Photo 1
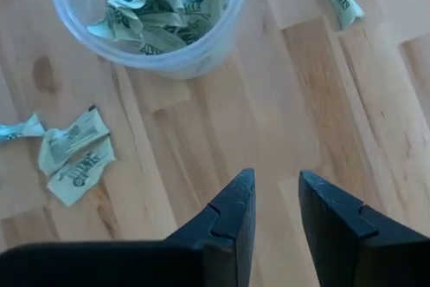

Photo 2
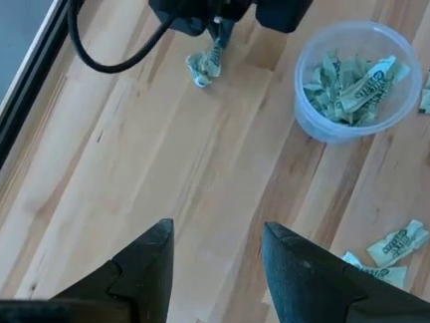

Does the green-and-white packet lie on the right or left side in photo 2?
Right

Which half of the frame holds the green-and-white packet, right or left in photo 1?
Left

